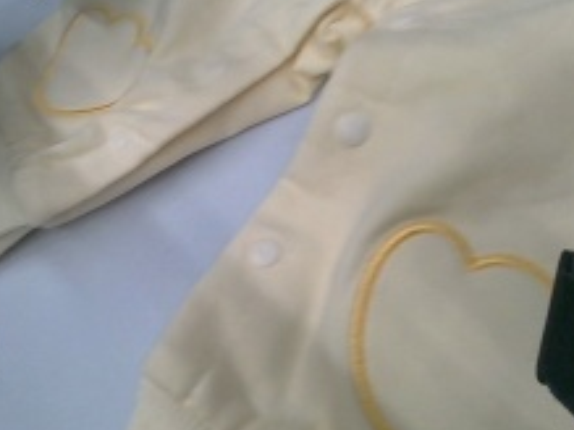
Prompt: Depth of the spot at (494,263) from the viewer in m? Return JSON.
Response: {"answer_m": 0.145}

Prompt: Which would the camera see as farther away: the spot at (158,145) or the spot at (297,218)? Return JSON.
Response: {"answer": "spot at (158,145)"}

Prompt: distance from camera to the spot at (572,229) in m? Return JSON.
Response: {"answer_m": 0.150}

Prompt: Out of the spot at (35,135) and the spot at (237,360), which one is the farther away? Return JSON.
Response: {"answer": "spot at (35,135)"}

